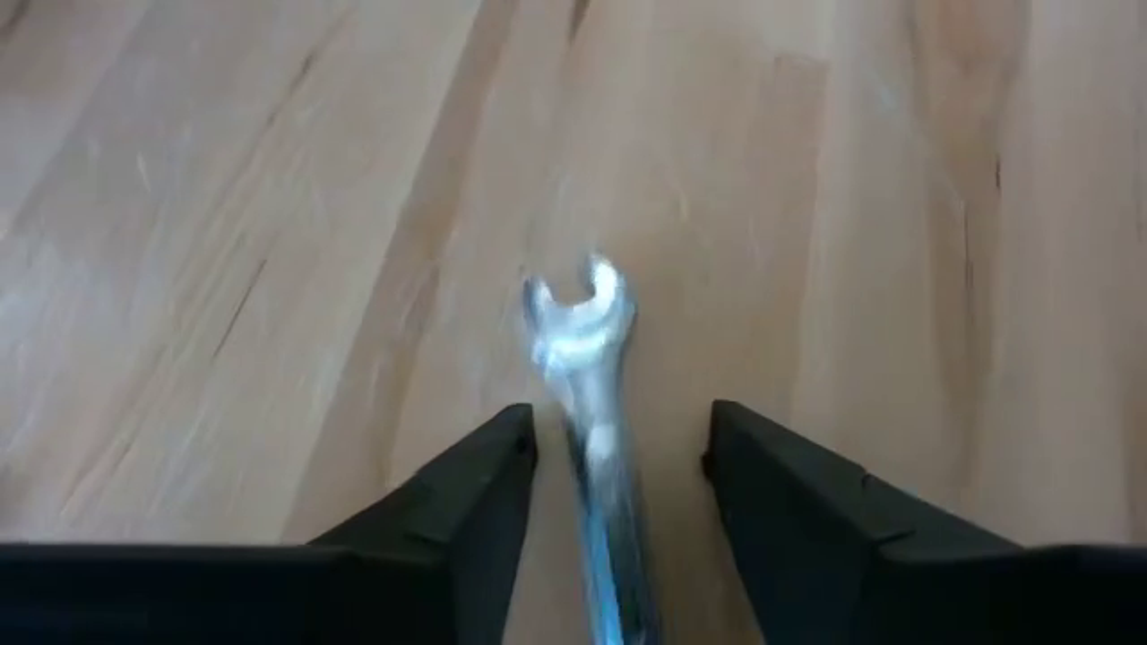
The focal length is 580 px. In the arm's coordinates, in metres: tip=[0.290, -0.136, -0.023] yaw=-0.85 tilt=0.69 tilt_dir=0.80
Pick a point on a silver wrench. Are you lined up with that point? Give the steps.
Silver wrench: at (592, 359)
Where the gripper would land, going straight down: (630, 428)
Gap right in the image ≈ -0.006 m
Gap up in the image ≈ 0.008 m
Image right, in the arm's axes = (cos(yaw), sin(yaw)) = (cos(-0.85), sin(-0.85)) = (0.660, -0.751)
Image up, in the arm's axes = (-sin(yaw), cos(yaw)) = (0.751, 0.660)
Move = gap right × image right + gap up × image up = -0.006 × (0.660, -0.751) + 0.008 × (0.751, 0.660) = (0.002, 0.010) m
Target = tip + move = (0.290, -0.136) + (0.002, 0.010) = (0.292, -0.126) m
Length of the move = √(0.002² + 0.010²) = 0.010 m
Lined up (within 0.02 m)? 0.010 < 0.02, so yes
